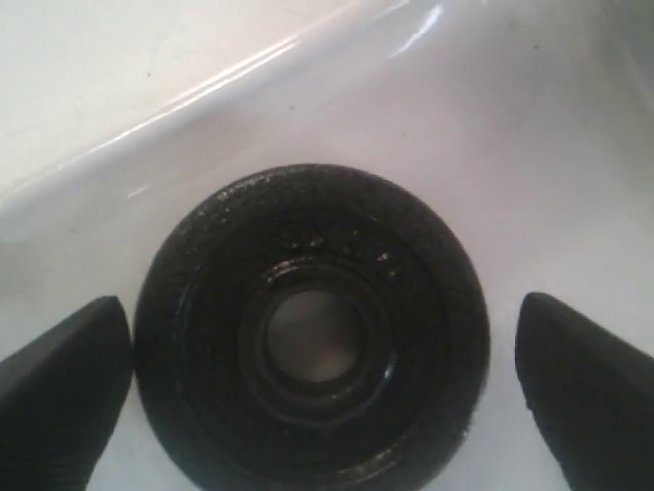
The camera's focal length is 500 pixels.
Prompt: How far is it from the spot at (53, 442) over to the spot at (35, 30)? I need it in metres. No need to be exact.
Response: 0.13 m.

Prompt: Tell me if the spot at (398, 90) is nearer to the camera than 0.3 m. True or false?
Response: True.

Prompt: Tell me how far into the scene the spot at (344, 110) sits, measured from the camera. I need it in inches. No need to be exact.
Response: 6 in.

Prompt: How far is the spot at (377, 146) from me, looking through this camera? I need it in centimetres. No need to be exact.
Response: 15 cm.

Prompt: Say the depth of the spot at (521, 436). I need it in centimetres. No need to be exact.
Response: 10 cm.

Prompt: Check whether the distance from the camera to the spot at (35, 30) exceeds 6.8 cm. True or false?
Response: True.

